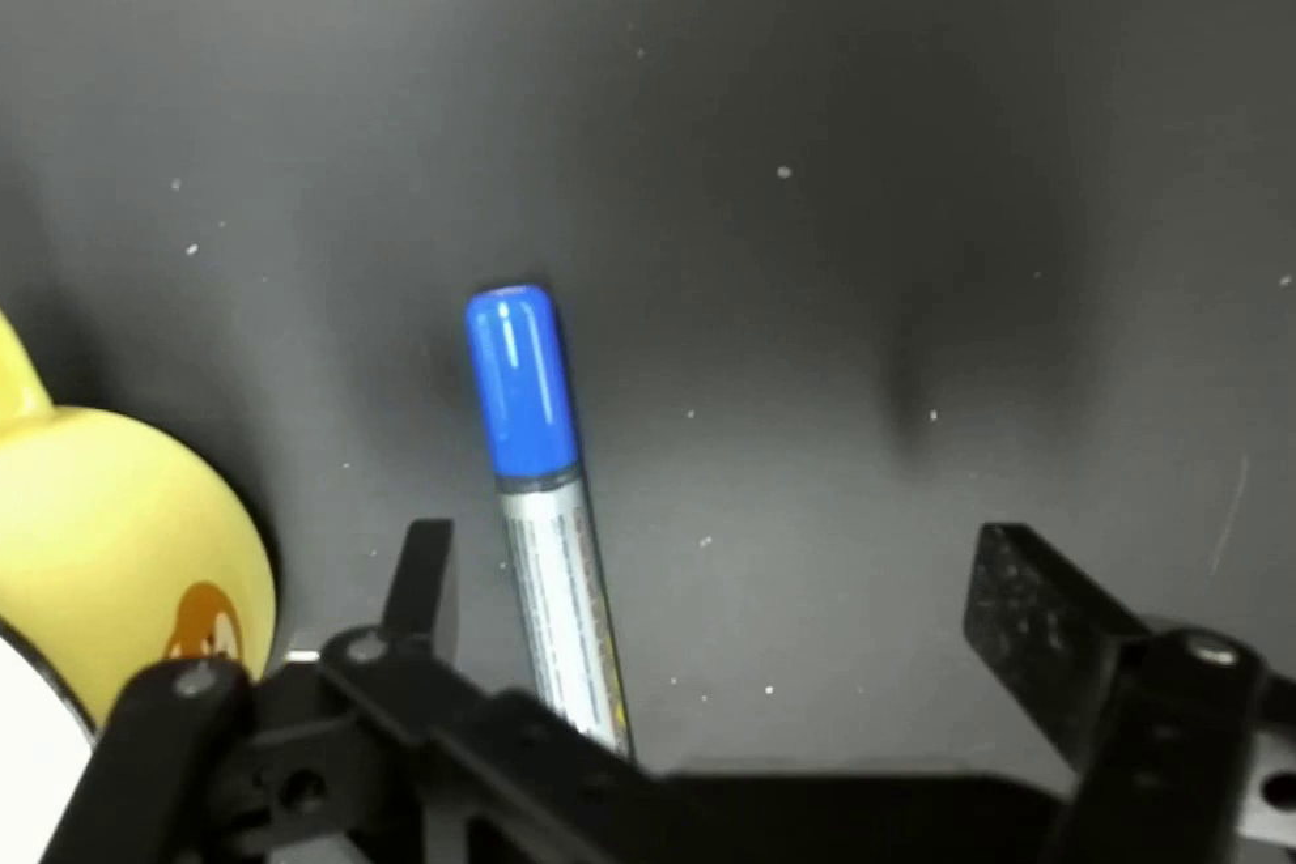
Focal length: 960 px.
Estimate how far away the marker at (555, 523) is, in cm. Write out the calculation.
Actual size ≈ 1.8 cm
Edge pixels: (506, 532), (590, 517)
Apparent size = √((590 − 506)² + (532 − 517)²) = 85 px
Depth = focal length × actual size ÷ apparent size = 960 × 1.8 ÷ 85 = 20.3 cm
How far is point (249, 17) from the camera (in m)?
0.184
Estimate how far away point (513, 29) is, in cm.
18.2
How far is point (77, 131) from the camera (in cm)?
19.2
